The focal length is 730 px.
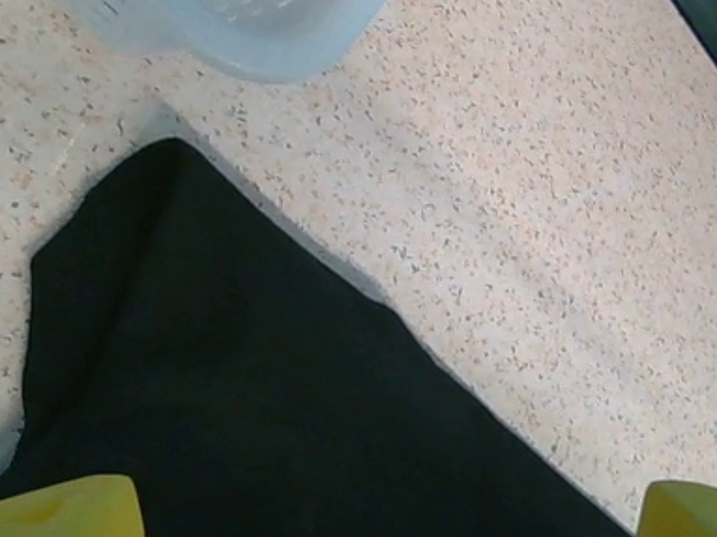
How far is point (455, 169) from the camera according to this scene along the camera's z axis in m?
0.373

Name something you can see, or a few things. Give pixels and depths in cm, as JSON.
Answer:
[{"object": "cloth", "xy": [266, 418], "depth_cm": 28.1}]

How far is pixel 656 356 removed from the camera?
460 millimetres

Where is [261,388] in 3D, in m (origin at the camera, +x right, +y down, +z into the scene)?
(-0.037, 0.046, 0.280)

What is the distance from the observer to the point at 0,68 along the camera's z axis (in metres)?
0.250

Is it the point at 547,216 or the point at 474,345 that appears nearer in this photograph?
the point at 474,345

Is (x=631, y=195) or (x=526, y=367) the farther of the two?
(x=631, y=195)

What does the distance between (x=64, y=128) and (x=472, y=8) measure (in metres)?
0.234

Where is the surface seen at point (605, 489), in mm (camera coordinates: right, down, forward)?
(141, 126, 415)

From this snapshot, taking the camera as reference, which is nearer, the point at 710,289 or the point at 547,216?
the point at 547,216

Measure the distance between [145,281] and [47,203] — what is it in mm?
44

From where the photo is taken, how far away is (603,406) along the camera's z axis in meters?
0.423

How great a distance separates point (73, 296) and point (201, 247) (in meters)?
0.048

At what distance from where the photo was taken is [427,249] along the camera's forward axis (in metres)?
0.356

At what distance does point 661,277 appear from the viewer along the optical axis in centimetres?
47.4

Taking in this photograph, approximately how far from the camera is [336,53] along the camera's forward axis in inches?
8.06

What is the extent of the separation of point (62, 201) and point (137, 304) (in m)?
0.046

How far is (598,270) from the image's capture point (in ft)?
1.424
